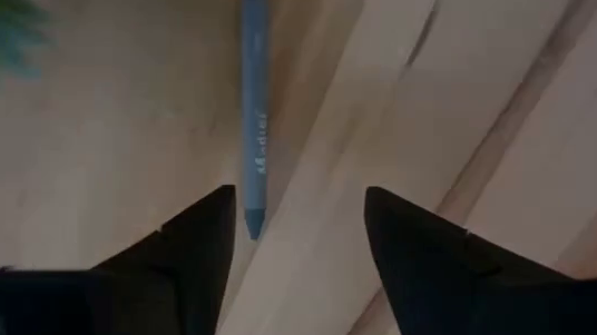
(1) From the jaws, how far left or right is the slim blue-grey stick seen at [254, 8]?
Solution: 1.7 centimetres left
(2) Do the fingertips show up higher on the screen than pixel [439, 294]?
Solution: yes
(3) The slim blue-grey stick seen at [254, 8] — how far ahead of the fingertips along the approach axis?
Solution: 2.6 centimetres
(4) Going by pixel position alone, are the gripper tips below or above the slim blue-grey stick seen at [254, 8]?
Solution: below
